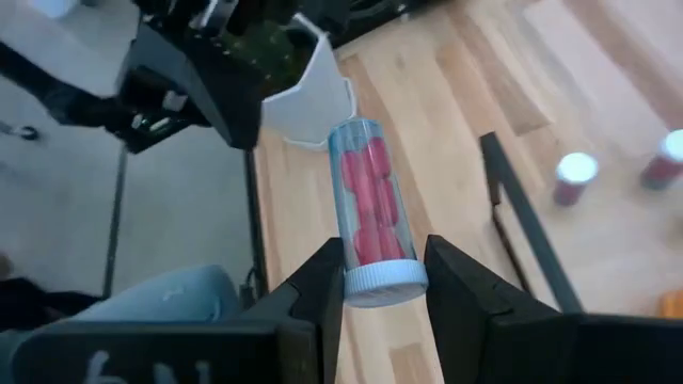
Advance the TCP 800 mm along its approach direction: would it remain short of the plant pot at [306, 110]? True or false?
False
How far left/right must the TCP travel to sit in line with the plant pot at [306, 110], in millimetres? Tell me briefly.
59 mm left, approximately.
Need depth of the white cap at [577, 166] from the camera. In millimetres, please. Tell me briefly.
281 mm.
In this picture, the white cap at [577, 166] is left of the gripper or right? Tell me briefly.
Pretty sure it's right.
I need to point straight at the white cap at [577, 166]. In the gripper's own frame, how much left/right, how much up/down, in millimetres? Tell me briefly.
It's 178 mm right and 23 mm down.
